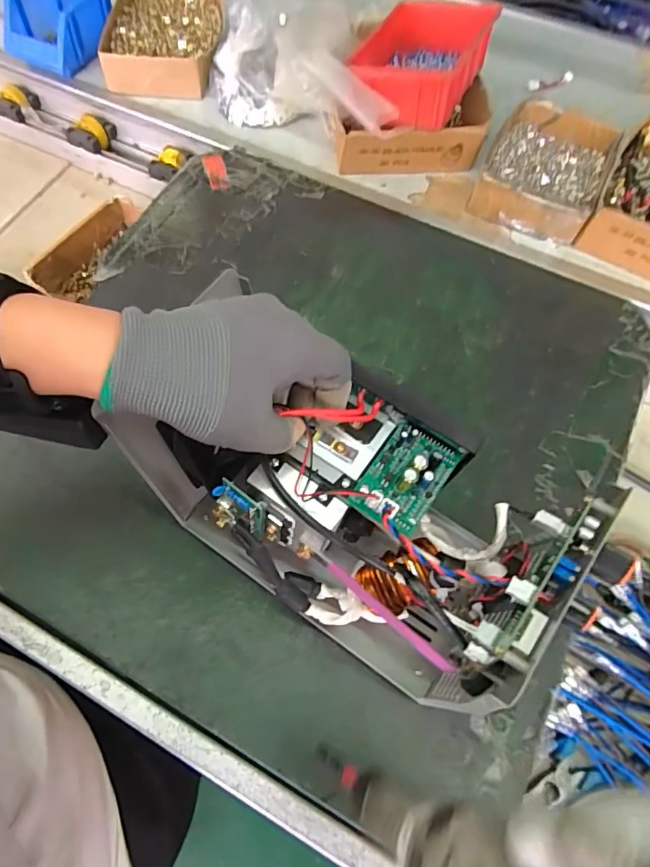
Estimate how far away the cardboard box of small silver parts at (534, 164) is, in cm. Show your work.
Opposite edges: (571, 110), (520, 232)
Real size: about 16.8 cm
Size in pixels = sqrt((571 - 520)^2 + (232 - 110)^2) = 132 px
Focal length: about 480 px
Distance from the camera = focal length * real size / size in pixels = 480 * 16.8 / 132 = 61.1 cm
